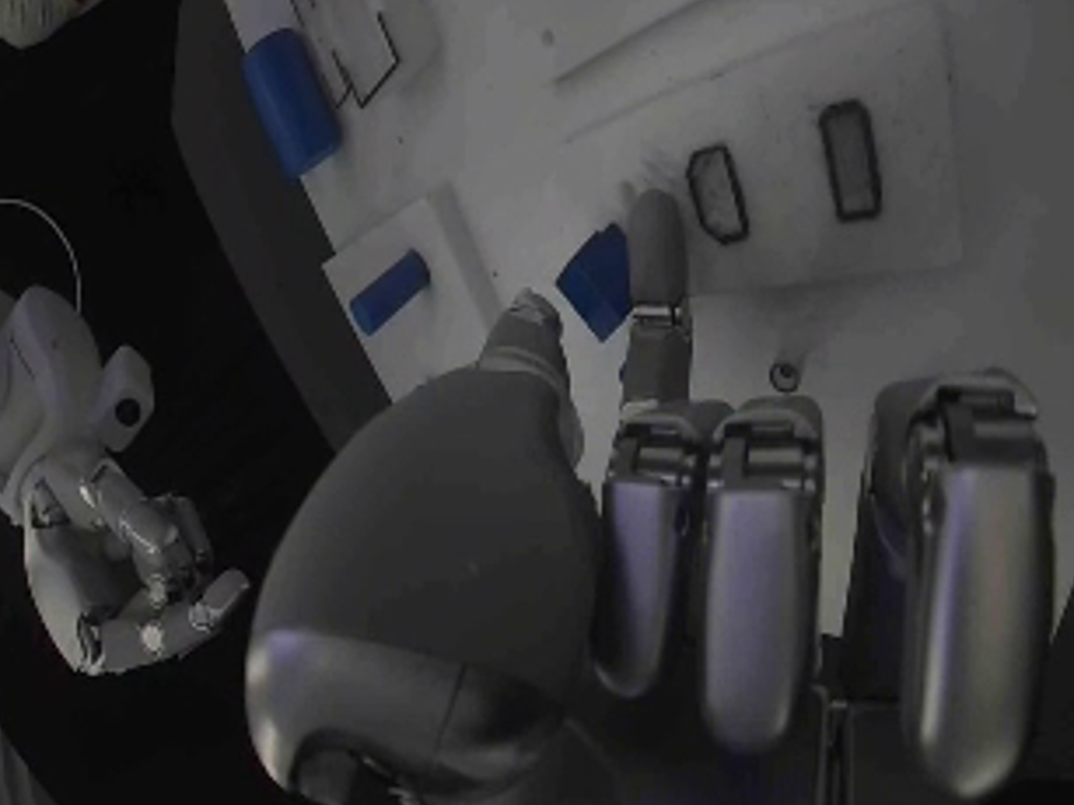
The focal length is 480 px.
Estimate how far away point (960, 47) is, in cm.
7.9
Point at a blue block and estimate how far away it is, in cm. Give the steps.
Pixel: (281, 75)
Endpoints: (266, 39), (315, 163)
Size in pixels = sqrt((315 - 266)^2 + (163 - 39)^2) = 133 px
Physical size: about 6.1 cm
Distance from the camera = focal length * physical size / size in pixels = 480 * 6.1 / 133 = 22.0 cm
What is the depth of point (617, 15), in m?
0.117
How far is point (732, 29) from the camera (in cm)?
11.0
